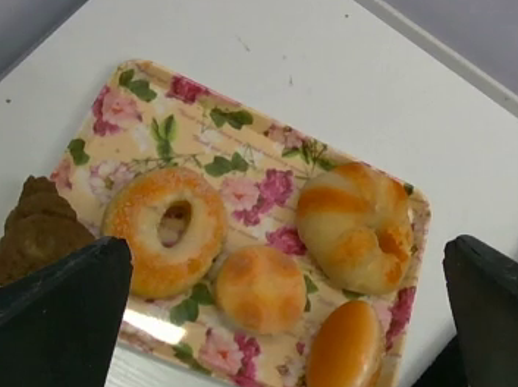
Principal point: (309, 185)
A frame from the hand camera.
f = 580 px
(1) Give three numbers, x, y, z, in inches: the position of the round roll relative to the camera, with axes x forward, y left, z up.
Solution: (15.8, 1.3, -2.8)
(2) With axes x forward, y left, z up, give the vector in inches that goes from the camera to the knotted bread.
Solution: (17.3, -1.4, -1.2)
